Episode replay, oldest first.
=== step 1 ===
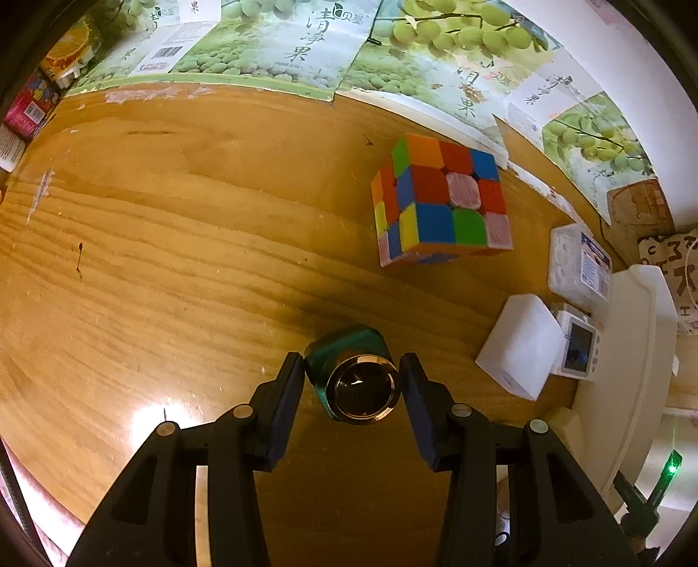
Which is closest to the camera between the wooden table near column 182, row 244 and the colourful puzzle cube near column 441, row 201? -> the colourful puzzle cube
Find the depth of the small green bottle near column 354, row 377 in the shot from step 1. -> 95 millimetres
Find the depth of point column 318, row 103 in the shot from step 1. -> 152 millimetres
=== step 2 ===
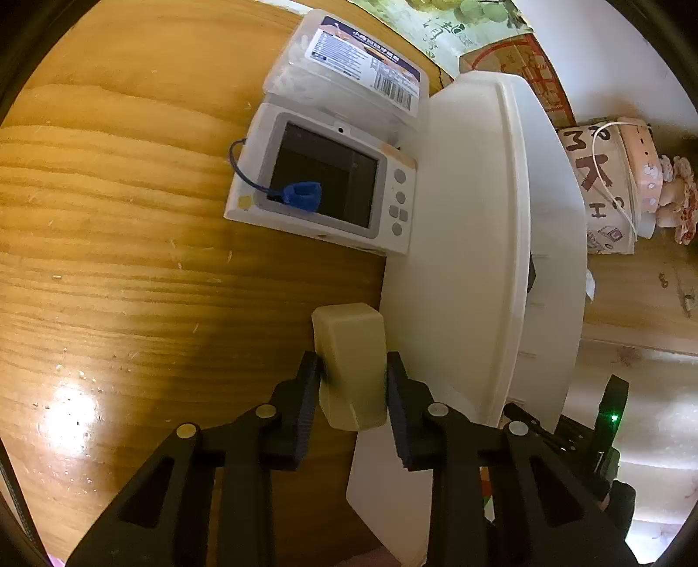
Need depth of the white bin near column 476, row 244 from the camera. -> 99 millimetres
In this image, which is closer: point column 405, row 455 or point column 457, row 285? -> point column 405, row 455
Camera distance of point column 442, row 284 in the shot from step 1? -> 161 millimetres
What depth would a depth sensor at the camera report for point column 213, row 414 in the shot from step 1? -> 129 millimetres
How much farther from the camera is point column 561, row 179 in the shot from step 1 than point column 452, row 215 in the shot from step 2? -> 90 millimetres
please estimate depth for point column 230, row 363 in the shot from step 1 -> 134 millimetres
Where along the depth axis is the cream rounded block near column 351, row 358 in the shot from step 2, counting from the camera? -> 106 millimetres
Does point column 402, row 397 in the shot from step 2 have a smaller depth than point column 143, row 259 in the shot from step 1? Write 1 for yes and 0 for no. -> 1
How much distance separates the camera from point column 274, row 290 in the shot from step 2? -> 121 millimetres
